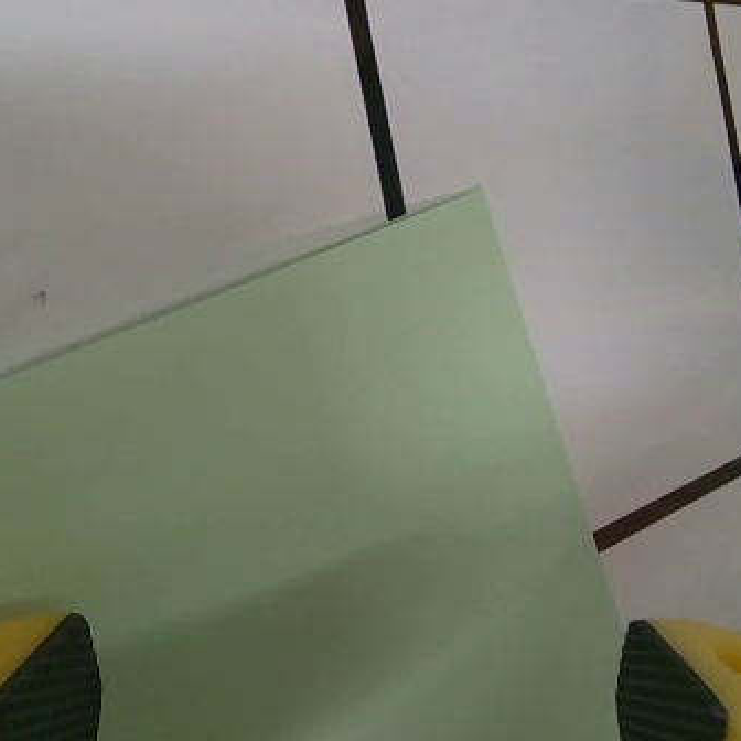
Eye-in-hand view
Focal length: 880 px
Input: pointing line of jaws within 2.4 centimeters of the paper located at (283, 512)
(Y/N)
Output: Y.
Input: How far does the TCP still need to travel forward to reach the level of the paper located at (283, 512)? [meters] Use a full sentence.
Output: Depth-wise, along the approach, the paper located at (283, 512) lies in front of the fingers by 0.025 meters.
